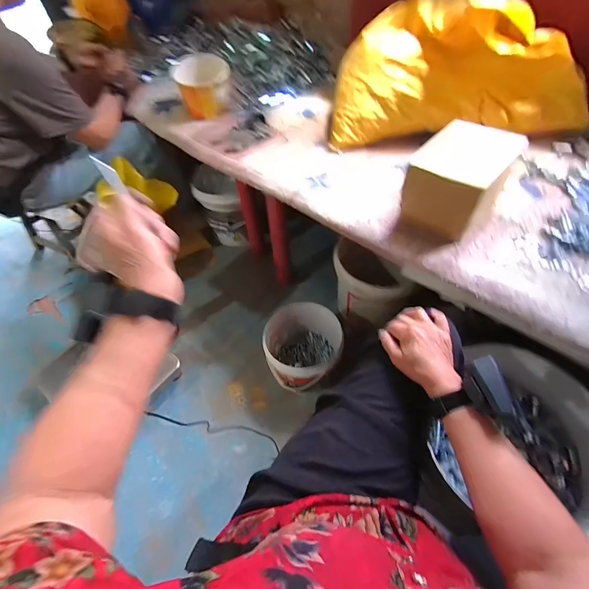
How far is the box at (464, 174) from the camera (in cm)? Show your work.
Edge pixels: (489, 127), (424, 232)
Actual size ≈ 23.0 cm
Size in the image = √((489 - 424)² + (232 - 127)²) = 123 px
Focal length ≈ 320 px
Depth = focal length × actual size / size in the image = 320 × 23.0 / 123 = 59.8 cm
